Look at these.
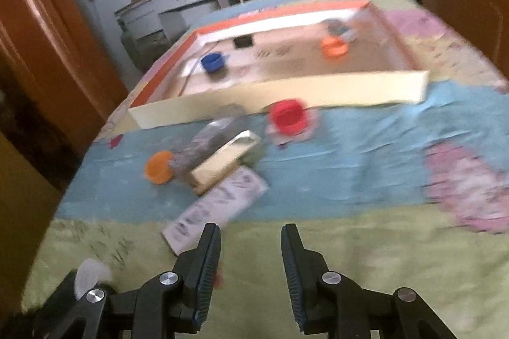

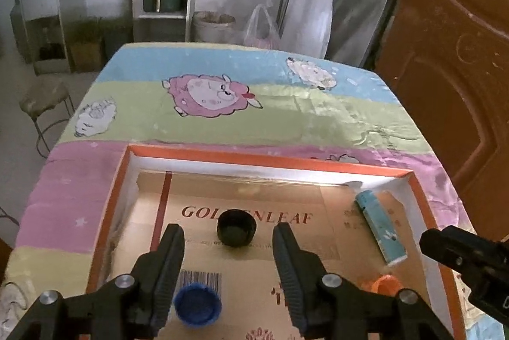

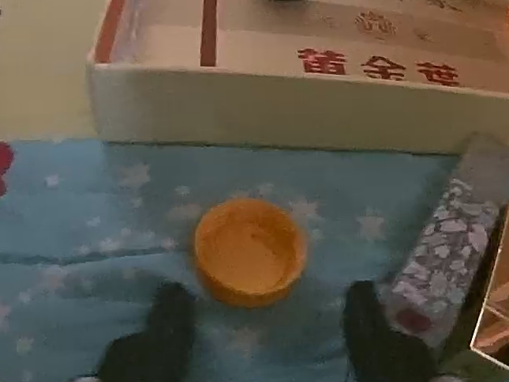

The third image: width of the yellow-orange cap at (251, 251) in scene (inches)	1.2
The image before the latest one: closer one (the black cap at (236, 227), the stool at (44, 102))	black cap
